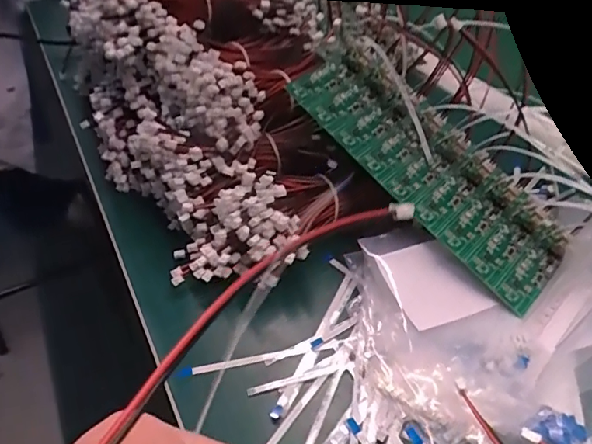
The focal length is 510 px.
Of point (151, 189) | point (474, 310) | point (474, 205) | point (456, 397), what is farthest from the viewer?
point (151, 189)

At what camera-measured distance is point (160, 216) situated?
0.394m

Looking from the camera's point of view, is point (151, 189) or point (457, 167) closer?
point (457, 167)

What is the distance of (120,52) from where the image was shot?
0.328 meters

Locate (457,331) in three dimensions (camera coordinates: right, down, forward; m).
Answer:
(0.088, 0.060, 0.277)

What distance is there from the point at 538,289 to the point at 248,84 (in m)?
0.218

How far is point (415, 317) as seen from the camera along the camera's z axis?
10.90 inches

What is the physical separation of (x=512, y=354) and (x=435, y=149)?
132 millimetres

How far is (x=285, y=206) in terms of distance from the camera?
313mm

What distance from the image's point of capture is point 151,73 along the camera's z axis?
14.59 inches

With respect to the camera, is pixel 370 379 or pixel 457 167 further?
pixel 457 167

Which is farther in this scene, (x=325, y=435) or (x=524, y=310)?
(x=524, y=310)

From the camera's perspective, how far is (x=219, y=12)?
0.392 meters

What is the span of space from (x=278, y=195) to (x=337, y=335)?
0.091 meters

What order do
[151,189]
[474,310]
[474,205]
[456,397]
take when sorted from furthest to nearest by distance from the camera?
[151,189] → [474,205] → [474,310] → [456,397]

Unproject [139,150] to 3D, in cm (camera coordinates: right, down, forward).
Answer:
(-11.2, -5.1, 36.4)

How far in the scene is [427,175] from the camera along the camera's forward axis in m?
0.316

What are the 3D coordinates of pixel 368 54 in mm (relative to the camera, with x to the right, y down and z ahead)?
(49, -112, 341)

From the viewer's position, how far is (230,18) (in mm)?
420

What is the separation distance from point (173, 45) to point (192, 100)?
0.131ft

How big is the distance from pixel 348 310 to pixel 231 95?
0.155m

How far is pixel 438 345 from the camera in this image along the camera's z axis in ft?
0.887

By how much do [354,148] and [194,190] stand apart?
0.361 feet
